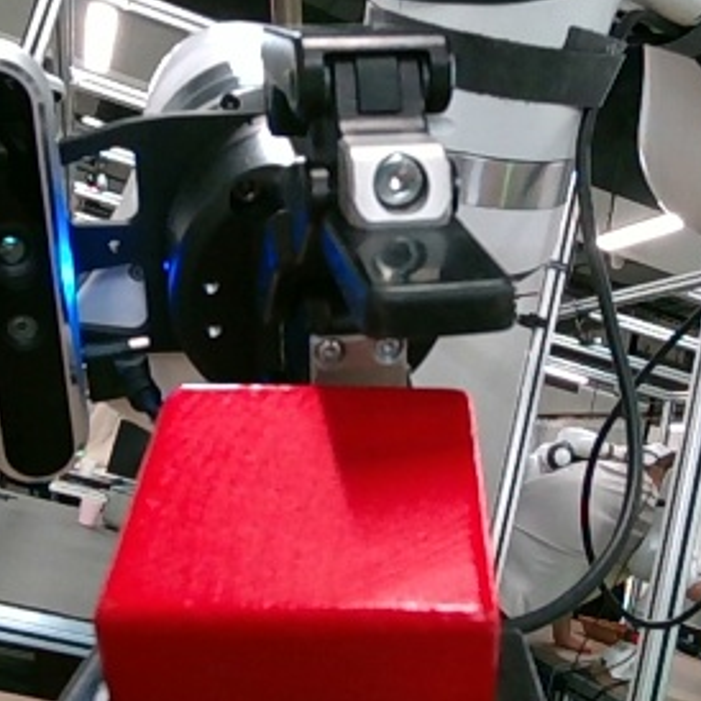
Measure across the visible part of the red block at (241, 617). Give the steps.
Physical size ≈ 4.7 cm
Endpoints: (95, 617), (497, 617)
Apparent size = 497 - 95 = 402 px
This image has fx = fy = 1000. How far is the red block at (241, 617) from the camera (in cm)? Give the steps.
Depth = focal length · physical size / apparent size = 1000 · 4.7 / 402 = 11.7 cm
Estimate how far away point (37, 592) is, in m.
1.93
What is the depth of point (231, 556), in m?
0.12
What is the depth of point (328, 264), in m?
0.18
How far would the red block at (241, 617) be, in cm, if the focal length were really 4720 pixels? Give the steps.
Depth = focal length · physical size / apparent size = 4720 · 4.7 / 402 = 55.2 cm
